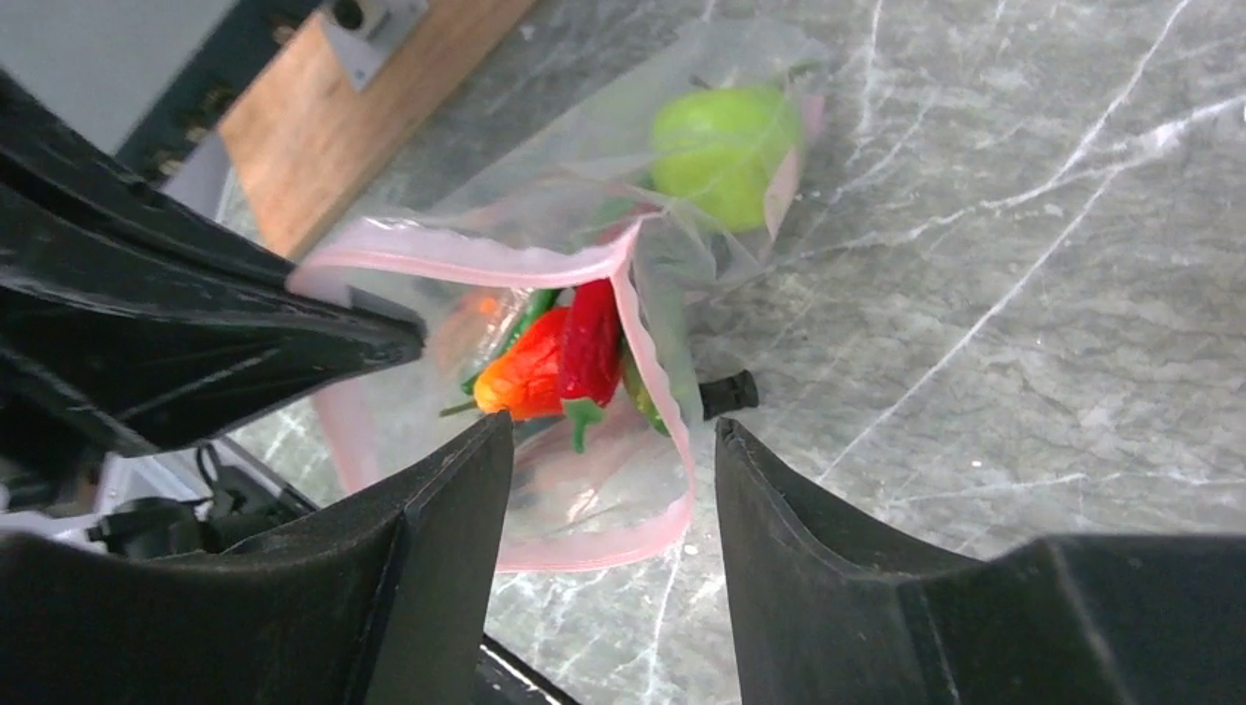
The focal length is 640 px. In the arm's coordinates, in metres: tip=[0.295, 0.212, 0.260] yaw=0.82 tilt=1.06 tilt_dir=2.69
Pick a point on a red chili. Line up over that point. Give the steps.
Red chili: pixel (589, 367)
Where the gripper would land: (828, 425)
Error right in the image ≈ -0.087 m
Error up in the image ≈ 0.027 m
Image right, in the arm's axes = (cos(yaw), sin(yaw)) = (cos(0.82), sin(0.82)) = (0.682, 0.731)
Image up, in the arm's axes = (-sin(yaw), cos(yaw)) = (-0.731, 0.682)
Move = error right · image right + error up · image up = -0.087 · (0.682, 0.731) + 0.027 · (-0.731, 0.682) = (-0.079, -0.045) m
New position = tip + move = (0.295, 0.212) + (-0.079, -0.045) = (0.216, 0.167) m
Length of the move = √((-0.079)² + (-0.045)²) = 0.091 m
Lined up before the move (within 0.02 m)? 0.091 ≥ 0.02, so no
